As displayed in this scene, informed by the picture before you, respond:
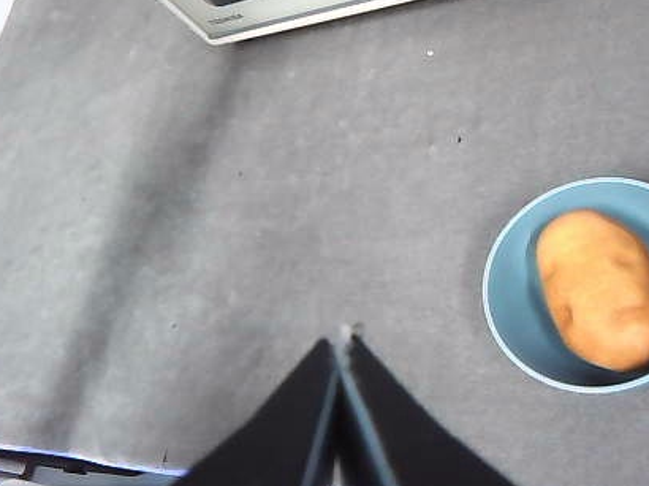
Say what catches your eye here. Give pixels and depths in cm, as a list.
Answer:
- lumpy orange-brown potato (600, 288): 36.3 cm
- round dusty-blue ridged bowl (512, 314): 41.1 cm

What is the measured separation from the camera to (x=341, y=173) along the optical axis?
58.1cm

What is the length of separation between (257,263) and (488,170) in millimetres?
207

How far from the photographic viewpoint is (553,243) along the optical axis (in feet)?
1.279

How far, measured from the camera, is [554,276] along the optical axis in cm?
38.4

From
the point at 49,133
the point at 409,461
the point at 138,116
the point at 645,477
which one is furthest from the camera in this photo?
the point at 49,133

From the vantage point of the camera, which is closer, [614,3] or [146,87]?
[614,3]

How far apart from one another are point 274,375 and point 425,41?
11.66 inches

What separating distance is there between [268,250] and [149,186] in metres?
0.190

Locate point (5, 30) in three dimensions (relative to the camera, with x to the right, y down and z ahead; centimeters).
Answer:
(-46.9, -31.3, 105.9)

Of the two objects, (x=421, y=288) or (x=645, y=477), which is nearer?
(x=645, y=477)

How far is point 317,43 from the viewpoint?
66.1 cm

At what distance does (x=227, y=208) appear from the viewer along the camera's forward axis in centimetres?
64.2

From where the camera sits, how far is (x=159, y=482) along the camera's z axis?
564 millimetres

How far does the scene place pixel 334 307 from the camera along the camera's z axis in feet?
1.746

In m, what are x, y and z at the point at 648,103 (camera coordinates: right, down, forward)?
(0.210, -0.090, 0.455)

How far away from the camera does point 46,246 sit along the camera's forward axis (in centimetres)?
77.5

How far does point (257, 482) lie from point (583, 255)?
0.327 meters
